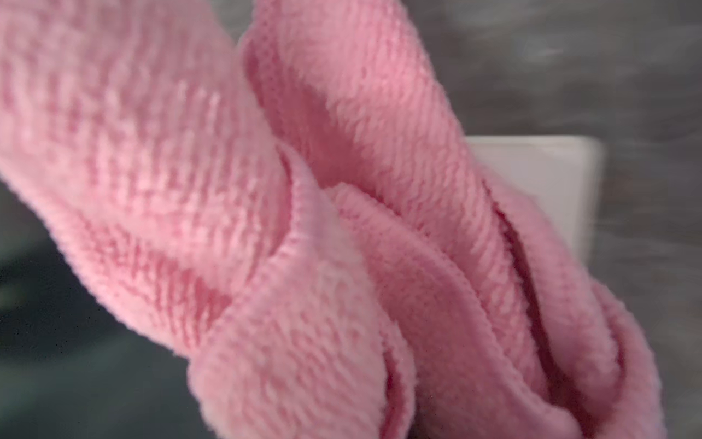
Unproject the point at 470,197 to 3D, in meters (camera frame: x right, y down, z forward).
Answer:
(0.027, -0.005, 0.081)

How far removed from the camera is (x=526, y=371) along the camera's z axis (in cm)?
8.0

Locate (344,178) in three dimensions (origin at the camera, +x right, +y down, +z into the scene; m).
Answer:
(-0.001, -0.009, 0.086)

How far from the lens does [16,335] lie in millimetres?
132

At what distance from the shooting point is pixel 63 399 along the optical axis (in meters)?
0.13

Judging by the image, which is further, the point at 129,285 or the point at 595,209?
the point at 595,209

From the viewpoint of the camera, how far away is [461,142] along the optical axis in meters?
0.08

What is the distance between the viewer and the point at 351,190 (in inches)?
3.22

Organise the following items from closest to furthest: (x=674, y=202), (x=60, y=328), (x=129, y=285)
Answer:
(x=129, y=285)
(x=674, y=202)
(x=60, y=328)

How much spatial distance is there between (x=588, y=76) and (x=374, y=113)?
0.05m

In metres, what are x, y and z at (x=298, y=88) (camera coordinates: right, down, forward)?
(-0.012, -0.028, 0.084)

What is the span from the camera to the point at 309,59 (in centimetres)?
8.2

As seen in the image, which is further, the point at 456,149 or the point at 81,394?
the point at 81,394

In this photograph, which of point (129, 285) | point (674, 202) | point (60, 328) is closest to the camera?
point (129, 285)

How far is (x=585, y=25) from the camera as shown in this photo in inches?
3.24

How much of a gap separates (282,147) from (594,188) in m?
0.07

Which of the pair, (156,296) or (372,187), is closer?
(156,296)

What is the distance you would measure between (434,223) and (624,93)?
0.05 m

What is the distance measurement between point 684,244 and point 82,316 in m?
0.17

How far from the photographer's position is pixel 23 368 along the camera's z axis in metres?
0.13

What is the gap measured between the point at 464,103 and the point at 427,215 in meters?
0.03

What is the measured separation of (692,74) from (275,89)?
9.4 centimetres

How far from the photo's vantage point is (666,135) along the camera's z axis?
0.267 ft
